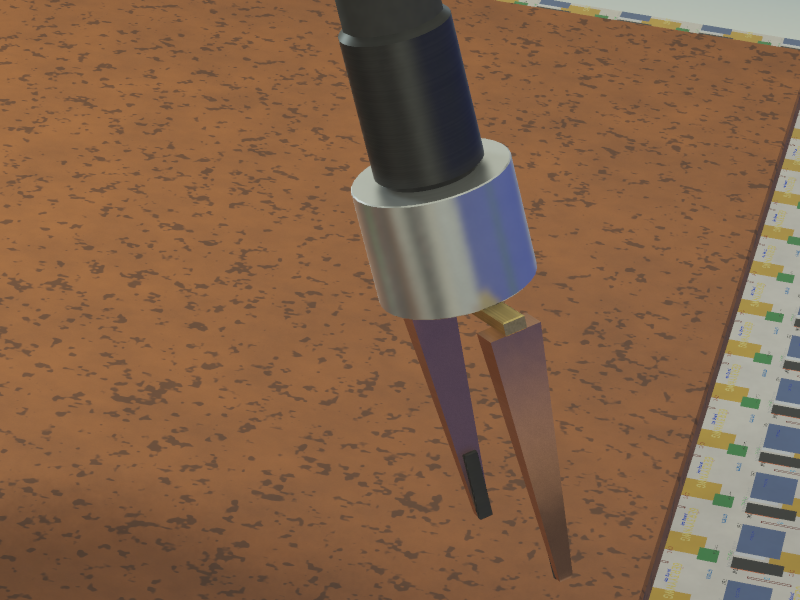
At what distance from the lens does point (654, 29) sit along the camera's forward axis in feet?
8.89

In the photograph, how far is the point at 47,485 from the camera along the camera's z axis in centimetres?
182.7

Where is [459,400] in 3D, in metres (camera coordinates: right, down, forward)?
(0.025, 0.042, 1.270)

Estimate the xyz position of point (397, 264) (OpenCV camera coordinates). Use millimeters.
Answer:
(-1, -14, 1181)

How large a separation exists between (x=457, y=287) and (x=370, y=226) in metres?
0.04

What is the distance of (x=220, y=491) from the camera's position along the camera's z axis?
1.84 meters

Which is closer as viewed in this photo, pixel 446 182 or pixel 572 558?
pixel 446 182

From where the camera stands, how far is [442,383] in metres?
1.26

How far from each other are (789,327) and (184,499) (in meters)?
2.67

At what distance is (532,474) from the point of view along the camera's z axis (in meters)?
1.20

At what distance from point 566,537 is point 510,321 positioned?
103 mm

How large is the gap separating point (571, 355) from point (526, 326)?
897 mm

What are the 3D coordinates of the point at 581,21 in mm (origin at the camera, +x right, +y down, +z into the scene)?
(162, -248, 2710)

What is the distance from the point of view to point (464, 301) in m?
1.18

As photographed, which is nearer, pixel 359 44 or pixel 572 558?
pixel 359 44

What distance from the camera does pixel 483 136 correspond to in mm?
2427

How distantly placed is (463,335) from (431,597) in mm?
363

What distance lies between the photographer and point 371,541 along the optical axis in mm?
1803

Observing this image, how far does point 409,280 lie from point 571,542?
66.9 cm

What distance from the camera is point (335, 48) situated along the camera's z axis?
2.58m
